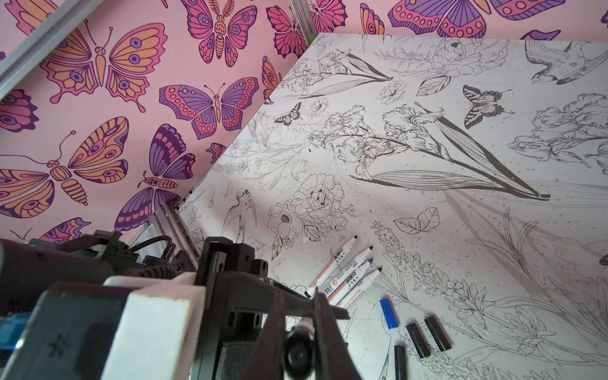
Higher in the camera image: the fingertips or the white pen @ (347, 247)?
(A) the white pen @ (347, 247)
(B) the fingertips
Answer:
(A) the white pen @ (347, 247)
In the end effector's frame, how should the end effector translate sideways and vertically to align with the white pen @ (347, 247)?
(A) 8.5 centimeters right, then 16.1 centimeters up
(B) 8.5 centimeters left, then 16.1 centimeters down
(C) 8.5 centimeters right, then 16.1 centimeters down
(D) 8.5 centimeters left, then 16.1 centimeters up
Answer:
(C) 8.5 centimeters right, then 16.1 centimeters down
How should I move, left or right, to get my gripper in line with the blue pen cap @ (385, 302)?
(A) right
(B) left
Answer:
(A) right
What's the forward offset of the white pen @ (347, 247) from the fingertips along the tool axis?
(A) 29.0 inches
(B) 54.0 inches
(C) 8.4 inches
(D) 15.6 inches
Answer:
(C) 8.4 inches
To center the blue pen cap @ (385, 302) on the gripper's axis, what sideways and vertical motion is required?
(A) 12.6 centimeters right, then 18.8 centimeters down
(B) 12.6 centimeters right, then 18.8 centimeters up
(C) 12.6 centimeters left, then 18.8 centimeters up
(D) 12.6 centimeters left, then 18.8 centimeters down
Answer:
(A) 12.6 centimeters right, then 18.8 centimeters down
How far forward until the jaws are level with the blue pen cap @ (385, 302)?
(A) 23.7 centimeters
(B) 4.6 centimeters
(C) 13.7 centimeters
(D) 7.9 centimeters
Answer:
(C) 13.7 centimeters
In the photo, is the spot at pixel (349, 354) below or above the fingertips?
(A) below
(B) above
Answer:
(A) below
